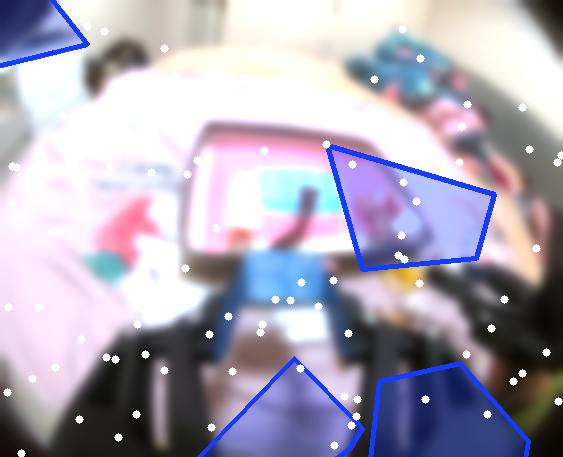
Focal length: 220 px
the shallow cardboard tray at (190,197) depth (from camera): 21.7 cm.
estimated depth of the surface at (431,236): 24.4 cm.
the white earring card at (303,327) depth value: 16.9 cm.
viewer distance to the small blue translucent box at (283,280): 10.5 cm.
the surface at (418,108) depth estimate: 85.3 cm.
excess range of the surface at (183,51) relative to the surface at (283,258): 196.2 cm.
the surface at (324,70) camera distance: 105.0 cm.
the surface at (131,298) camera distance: 15.0 cm.
